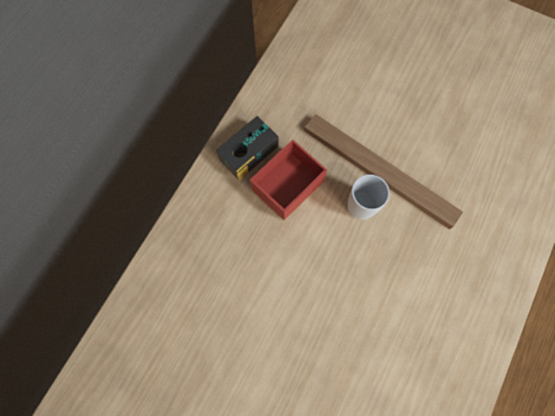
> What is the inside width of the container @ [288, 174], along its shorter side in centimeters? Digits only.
6.7
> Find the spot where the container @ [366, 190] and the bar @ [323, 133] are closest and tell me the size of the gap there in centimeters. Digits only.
2.6
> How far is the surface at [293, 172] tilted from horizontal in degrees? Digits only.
0
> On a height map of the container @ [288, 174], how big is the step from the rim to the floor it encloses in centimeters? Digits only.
4.7
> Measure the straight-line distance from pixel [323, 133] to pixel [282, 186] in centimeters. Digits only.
11.3
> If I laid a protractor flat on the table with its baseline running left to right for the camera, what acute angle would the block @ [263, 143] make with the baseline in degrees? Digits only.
43
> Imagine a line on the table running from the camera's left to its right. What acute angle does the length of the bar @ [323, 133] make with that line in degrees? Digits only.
37
